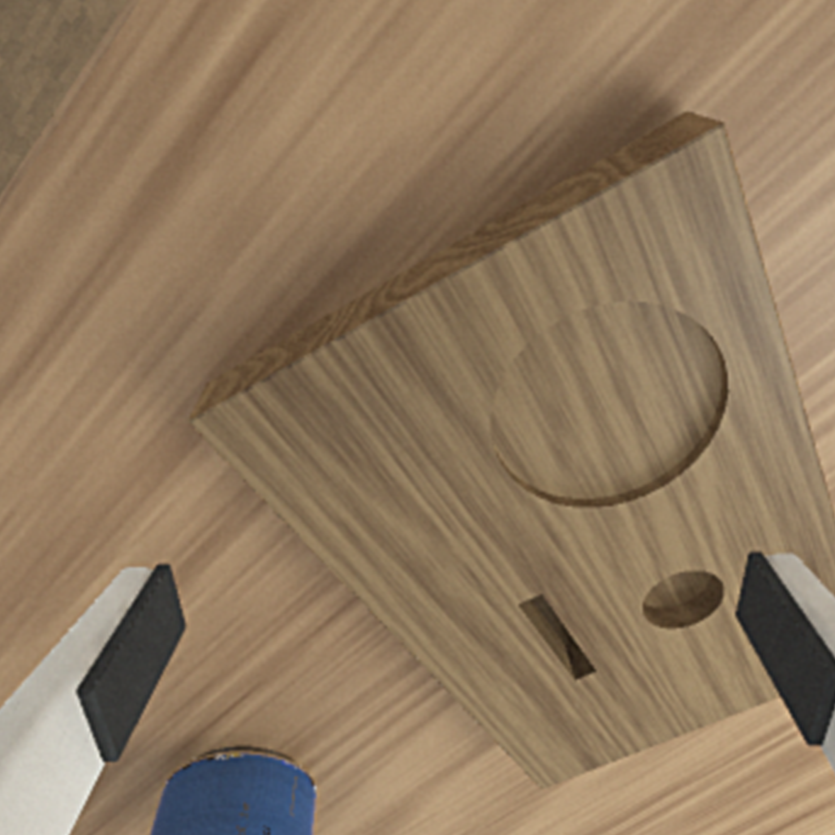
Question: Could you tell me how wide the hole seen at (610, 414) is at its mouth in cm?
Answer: 5.5 centimetres

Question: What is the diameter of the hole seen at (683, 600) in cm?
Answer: 2.4 centimetres

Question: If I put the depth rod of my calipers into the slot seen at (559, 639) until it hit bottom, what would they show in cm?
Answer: 1.3 centimetres

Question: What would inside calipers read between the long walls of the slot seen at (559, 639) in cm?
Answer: 0.7 centimetres

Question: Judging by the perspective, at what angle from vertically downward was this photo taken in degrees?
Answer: 32 deg

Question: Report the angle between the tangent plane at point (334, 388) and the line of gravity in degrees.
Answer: 90 deg

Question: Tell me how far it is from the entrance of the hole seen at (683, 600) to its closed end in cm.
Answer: 0.8 centimetres

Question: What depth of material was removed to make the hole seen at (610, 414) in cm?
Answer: 0.3 centimetres

